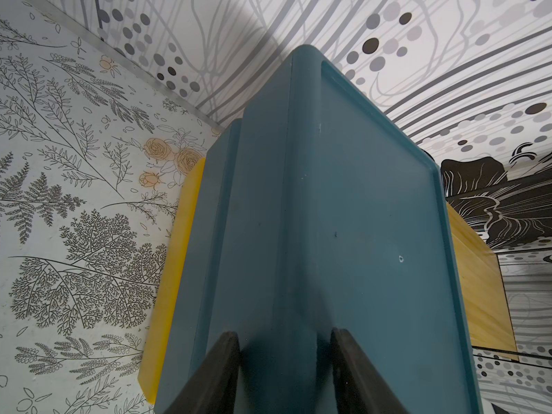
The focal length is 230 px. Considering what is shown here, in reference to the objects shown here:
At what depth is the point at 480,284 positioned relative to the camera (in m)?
0.414

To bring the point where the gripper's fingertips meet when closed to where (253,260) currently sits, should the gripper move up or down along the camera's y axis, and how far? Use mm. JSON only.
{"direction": "up", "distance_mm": 28}

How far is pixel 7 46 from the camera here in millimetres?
226

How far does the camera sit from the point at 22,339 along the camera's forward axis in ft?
0.628

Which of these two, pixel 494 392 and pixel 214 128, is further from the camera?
pixel 494 392

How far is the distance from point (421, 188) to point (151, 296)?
288mm

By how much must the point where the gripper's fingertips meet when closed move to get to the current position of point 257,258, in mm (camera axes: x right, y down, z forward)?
(-10, -29, 11)

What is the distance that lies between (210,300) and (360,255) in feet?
0.285

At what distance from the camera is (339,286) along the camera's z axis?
10.9cm

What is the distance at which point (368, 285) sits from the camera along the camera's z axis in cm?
12.5

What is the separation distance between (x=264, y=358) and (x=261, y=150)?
10.0 cm

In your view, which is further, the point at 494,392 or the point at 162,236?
the point at 494,392

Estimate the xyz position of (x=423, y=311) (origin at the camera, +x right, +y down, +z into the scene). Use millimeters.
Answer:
(102, 68, 158)

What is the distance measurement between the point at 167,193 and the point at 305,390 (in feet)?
0.866

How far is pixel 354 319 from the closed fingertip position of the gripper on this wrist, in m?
0.039

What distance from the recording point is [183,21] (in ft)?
0.856

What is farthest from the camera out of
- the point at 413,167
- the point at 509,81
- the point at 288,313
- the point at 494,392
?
the point at 494,392

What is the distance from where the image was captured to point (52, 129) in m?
0.233

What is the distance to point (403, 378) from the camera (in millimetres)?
125

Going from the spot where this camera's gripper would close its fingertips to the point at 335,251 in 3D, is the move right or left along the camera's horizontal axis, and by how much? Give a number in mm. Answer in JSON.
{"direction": "right", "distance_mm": 27}

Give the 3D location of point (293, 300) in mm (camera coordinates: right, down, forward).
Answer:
(6, 32, 83)

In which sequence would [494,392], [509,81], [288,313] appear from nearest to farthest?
1. [288,313]
2. [509,81]
3. [494,392]

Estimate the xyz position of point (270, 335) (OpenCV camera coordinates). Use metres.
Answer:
(-0.002, 0.043, 0.083)

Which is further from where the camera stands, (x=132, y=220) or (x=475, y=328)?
(x=475, y=328)

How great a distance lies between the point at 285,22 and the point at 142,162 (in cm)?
21.8

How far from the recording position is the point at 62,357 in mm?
203

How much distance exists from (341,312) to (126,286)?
0.230m
